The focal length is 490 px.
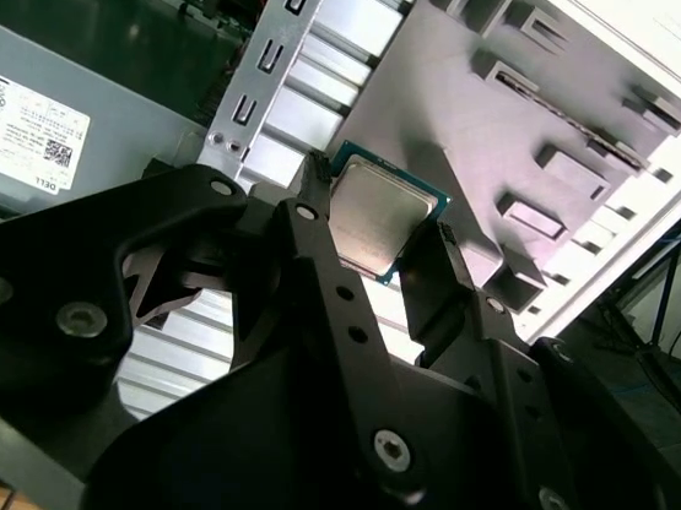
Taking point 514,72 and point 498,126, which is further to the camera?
point 498,126

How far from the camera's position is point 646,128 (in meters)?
0.358

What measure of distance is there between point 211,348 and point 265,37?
37.8cm

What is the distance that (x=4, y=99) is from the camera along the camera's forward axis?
0.188m

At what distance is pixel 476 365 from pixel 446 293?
3.1 cm

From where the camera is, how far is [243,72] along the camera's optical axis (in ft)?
0.558

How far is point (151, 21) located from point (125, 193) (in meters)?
0.256

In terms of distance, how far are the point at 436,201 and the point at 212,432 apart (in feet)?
0.334

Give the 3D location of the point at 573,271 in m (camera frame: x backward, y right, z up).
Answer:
(-0.441, 0.212, -0.015)

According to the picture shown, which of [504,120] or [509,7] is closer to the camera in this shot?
[509,7]

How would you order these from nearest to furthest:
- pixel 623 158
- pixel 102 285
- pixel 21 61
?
pixel 102 285, pixel 21 61, pixel 623 158

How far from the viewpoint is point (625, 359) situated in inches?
65.35

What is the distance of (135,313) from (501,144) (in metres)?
0.327

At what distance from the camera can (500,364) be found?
0.095 meters

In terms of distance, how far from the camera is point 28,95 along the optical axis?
0.614 feet

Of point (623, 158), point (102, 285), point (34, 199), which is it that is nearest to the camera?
point (102, 285)

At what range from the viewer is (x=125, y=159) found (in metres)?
0.203

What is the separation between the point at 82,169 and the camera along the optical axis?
8.06 inches

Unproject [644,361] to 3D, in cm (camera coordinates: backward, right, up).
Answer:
(-119.6, 75.1, -26.2)

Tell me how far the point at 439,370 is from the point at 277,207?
54 mm

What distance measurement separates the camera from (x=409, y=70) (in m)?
0.332

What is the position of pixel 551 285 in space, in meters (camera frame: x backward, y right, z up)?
(-0.451, 0.196, -0.028)

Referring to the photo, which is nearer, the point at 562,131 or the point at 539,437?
the point at 539,437
